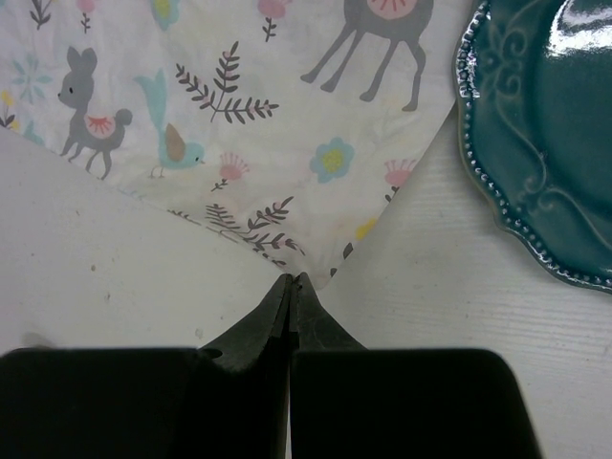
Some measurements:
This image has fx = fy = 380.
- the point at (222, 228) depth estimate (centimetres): 26
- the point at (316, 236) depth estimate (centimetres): 24
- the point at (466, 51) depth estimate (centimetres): 17
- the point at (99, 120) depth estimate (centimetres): 27
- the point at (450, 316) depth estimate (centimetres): 22
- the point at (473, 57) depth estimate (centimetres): 17
